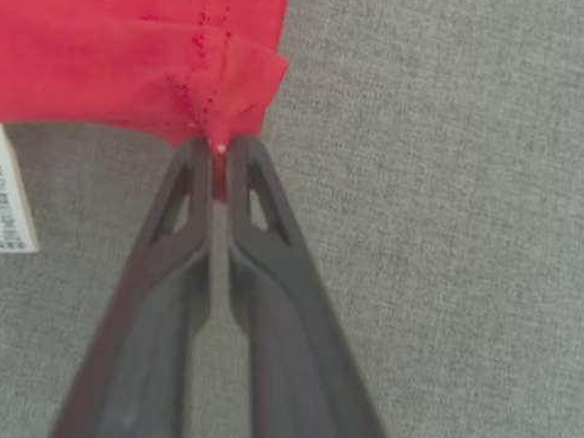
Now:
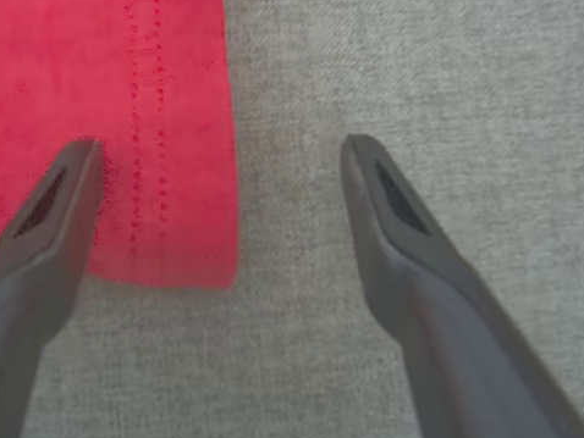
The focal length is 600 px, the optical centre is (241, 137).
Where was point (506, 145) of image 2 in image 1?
[486, 2]
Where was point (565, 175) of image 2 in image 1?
[517, 34]
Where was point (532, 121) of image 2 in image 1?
out of view
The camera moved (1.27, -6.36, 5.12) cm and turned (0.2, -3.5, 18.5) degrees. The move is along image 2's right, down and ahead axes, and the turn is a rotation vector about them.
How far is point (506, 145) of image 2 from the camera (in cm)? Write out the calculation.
In image 1: (486, 2)
Lens distortion: small
With the camera's turn undone = (486, 2) rotated by (-0.2, 3.5, -18.5) degrees = (472, -78)
Disparity in y = -78 - 145 = -223 px
Pixels from centre = -78 - 137 = -215 px
Depth = (focal length × move down - pixels from centre × move ahead) / disparity = (600 × (-6.36) - (-215) × 5.12) / (-223) = (-3816 - (-1100.8)) / (-223) = -2715.2 / (-223) = 12.2 cm
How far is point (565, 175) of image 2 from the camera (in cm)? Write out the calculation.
In image 1: (517, 34)
Lens distortion: small
With the camera's turn undone = (517, 34) rotated by (-0.2, 3.5, -18.5) degrees = (513, -57)
Disparity in y = -57 - 175 = -232 px
Pixels from centre = -57 - 137 = -194 px
Depth = (focal length × move down - pixels from centre × move ahead) / disparity = (600 × (-6.36) - (-194) × 5.12) / (-232) = (-3816 - (-993.28)) / (-232) = -2822.72 / (-232) = 12.2 cm
